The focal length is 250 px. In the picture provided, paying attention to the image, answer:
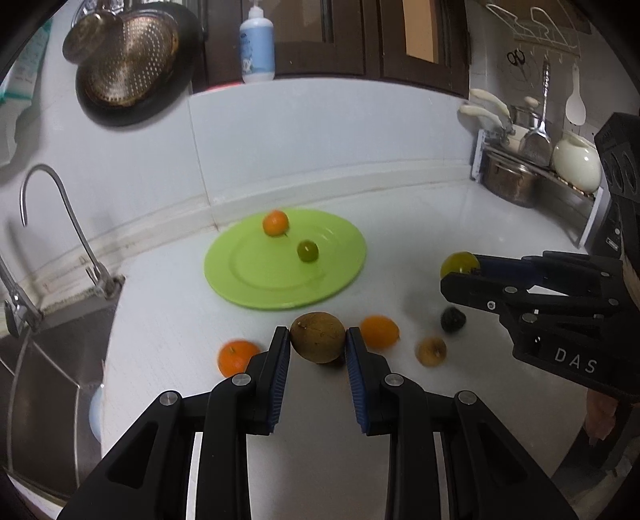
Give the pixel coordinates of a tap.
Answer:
(72, 220)

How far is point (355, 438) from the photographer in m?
0.159

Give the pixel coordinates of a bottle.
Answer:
[257,43]

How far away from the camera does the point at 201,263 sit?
13.38 inches

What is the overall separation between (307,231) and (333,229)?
4.2 centimetres

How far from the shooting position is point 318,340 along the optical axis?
0.110 meters

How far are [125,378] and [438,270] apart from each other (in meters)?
0.410

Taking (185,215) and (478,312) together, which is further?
(185,215)

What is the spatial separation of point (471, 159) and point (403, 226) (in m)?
0.462

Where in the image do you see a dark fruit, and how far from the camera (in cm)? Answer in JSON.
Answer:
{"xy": [452, 319], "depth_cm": 21.6}

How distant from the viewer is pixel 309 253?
31.0cm

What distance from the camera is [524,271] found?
113 millimetres

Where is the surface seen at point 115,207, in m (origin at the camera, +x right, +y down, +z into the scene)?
(-0.365, -0.115, 0.324)

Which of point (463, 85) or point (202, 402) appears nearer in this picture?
point (202, 402)

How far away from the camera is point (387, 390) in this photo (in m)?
0.070

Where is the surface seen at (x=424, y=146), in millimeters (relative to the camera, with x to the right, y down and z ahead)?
(264, -306, 506)

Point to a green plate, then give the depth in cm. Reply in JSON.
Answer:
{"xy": [255, 280], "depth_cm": 29.7}

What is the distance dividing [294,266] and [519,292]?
0.259 metres

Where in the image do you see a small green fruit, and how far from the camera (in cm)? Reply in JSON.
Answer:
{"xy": [307, 250], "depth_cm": 30.9}

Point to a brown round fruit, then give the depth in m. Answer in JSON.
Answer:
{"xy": [317, 337], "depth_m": 0.110}

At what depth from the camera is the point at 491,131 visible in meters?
0.507

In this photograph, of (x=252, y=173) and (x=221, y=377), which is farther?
(x=252, y=173)

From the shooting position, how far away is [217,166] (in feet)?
1.225
